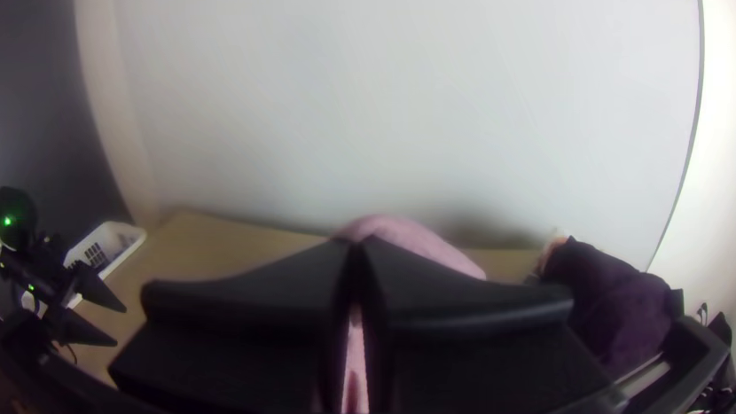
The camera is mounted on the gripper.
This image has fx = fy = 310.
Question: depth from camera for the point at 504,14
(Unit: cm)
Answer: About 45.7 cm

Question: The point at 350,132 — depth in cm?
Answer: About 70.1 cm

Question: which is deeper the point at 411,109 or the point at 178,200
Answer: The point at 178,200

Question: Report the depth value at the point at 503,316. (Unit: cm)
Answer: About 4.0 cm

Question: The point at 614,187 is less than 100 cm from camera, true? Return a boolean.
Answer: True

